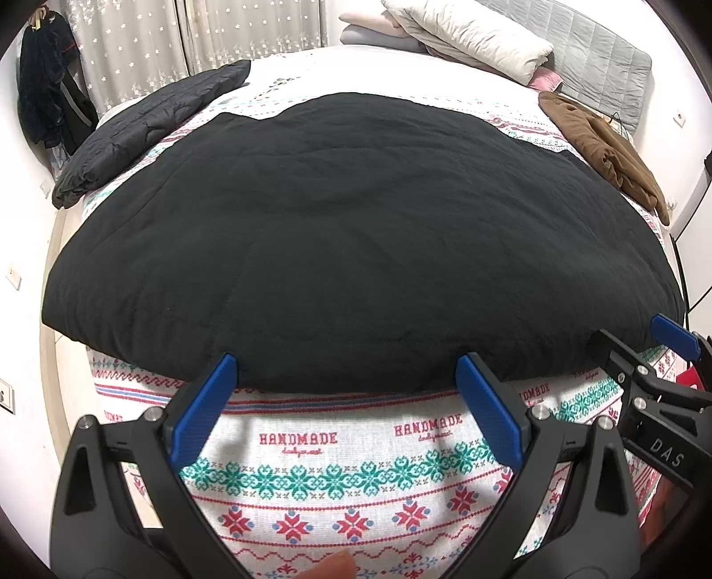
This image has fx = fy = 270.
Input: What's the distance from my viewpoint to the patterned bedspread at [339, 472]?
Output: That's 11.7 cm.
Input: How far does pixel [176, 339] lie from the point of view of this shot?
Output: I'd estimate 12.2 cm.
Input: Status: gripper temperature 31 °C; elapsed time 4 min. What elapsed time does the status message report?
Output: 4 min
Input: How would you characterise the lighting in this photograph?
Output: The scene is brightly and fairly evenly lit, with the pale walls appearing nearly white.
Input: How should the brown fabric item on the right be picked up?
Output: It should be pinched firmly at an edge and lifted slowly, so that the cloth beneath it is not dragged along.
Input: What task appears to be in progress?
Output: Arranging or folding black fabric
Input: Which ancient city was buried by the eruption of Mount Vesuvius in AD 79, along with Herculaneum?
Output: Pompeii
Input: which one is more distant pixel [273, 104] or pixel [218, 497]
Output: Pixel [273, 104] is the farther one.
